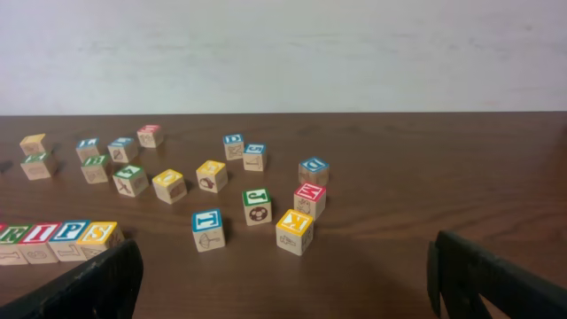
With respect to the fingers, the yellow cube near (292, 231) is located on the right.
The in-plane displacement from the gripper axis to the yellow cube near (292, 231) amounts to 0.011 m to the right and 0.115 m down.
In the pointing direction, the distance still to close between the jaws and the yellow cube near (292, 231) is 0.160 m.
